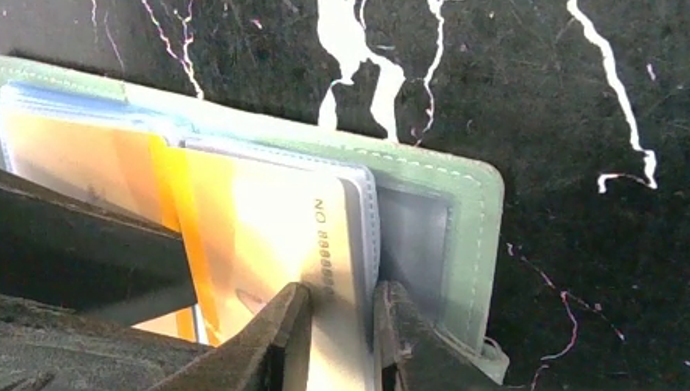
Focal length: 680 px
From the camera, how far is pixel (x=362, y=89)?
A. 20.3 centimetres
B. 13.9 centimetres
B
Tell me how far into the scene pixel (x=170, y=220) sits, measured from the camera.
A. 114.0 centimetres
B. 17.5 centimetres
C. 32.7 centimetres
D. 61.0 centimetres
B
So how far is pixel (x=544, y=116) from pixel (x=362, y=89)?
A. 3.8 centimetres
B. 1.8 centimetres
A
